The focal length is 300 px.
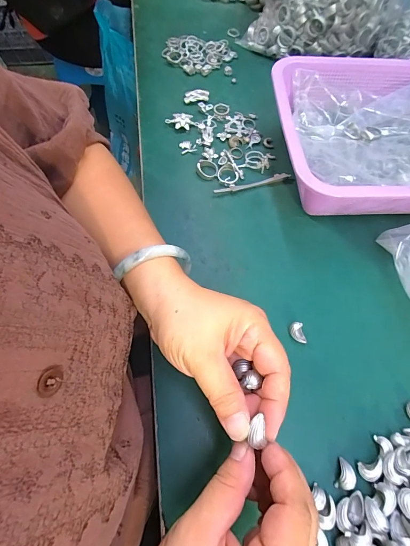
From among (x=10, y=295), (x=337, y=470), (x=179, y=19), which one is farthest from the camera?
(x=179, y=19)

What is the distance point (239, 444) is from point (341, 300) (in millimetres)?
182

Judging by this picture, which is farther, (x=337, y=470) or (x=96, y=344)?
(x=337, y=470)

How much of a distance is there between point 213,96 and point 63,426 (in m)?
0.438

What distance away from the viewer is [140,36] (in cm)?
49.4

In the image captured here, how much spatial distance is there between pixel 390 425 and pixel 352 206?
0.677 feet

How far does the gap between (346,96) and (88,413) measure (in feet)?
1.434

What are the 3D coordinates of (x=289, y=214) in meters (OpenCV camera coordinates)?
(0.103, -0.075, 0.350)

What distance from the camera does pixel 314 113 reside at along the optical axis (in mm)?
371

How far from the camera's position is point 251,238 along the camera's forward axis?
1.105ft

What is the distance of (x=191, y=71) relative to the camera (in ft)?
1.467

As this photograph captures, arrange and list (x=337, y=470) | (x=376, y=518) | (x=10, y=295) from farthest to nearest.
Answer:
(x=337, y=470), (x=376, y=518), (x=10, y=295)

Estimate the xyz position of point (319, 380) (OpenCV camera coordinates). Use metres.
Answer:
(0.106, 0.093, 0.281)

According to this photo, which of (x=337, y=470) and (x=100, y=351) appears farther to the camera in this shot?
(x=337, y=470)

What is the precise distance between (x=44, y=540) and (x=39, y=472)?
2.5 centimetres

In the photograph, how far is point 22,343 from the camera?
15.5 cm

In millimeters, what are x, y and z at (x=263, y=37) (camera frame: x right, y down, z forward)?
(101, -402, 459)

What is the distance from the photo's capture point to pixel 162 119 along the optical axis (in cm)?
40.1

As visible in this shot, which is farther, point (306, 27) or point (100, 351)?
point (306, 27)

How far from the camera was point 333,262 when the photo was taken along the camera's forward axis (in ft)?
1.066

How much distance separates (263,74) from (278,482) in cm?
53.0

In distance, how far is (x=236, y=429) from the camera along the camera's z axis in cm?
19.4

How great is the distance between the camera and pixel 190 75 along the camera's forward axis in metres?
0.445
